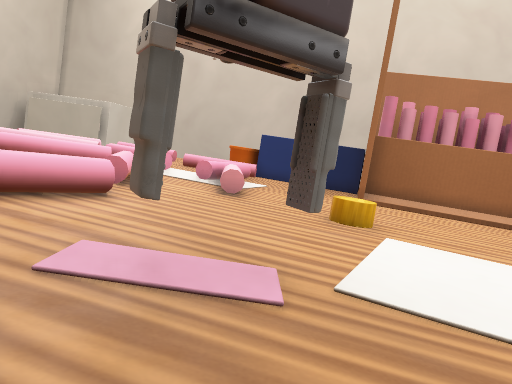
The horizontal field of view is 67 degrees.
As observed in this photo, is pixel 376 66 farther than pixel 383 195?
Yes

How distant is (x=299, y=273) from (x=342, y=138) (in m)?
2.279

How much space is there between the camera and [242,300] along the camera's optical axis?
0.200m

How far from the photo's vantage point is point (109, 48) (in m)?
2.871

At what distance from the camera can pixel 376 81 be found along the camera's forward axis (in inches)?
93.64

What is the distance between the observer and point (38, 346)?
13.2 cm

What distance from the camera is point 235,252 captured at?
0.964ft

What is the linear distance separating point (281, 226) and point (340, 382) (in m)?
0.298

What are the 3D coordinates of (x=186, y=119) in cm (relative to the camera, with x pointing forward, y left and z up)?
(273.3, 48.8, 50.9)

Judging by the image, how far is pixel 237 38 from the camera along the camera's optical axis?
19.3 cm

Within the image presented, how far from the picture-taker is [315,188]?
9.58 inches

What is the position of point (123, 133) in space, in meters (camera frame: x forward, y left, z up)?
(2.601, 0.886, 0.391)

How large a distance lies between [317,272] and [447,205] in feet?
3.069

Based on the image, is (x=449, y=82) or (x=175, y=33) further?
(x=449, y=82)

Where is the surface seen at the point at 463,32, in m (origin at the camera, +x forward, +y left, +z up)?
(2.237, -1.193, 0.917)

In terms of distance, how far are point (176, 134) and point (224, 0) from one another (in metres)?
2.651

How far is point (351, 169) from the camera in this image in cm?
119.4

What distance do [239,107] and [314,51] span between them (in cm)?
246.2

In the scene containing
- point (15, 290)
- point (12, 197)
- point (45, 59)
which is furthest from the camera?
point (45, 59)

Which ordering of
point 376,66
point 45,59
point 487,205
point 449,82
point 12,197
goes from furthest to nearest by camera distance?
point 45,59
point 376,66
point 449,82
point 487,205
point 12,197

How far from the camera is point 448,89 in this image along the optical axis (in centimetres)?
150.3

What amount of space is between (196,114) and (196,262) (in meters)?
2.563

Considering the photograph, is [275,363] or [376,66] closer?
[275,363]
